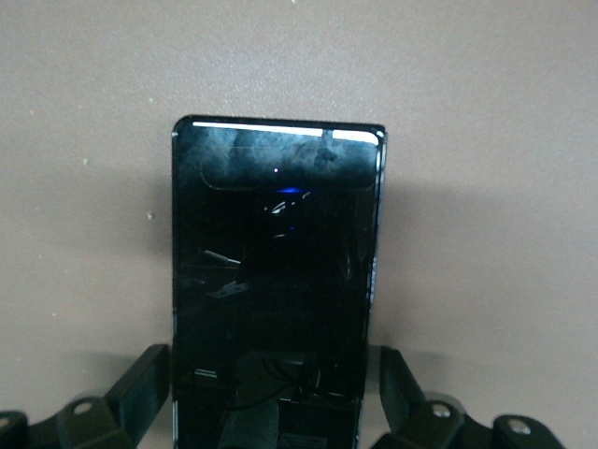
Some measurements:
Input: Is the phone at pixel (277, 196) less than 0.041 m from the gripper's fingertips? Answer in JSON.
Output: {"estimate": false}
